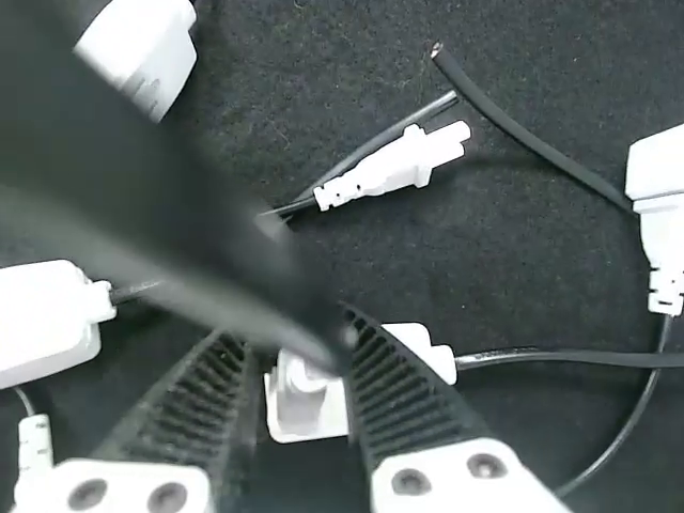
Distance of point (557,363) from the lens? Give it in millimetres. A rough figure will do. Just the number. 158
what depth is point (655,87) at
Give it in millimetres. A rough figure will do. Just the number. 181
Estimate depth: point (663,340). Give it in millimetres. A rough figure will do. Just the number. 161
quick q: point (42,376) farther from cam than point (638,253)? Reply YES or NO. NO
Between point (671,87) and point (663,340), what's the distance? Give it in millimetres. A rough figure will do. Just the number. 95
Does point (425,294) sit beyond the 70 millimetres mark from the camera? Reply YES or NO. YES
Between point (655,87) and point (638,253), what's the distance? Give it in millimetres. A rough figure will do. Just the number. 66
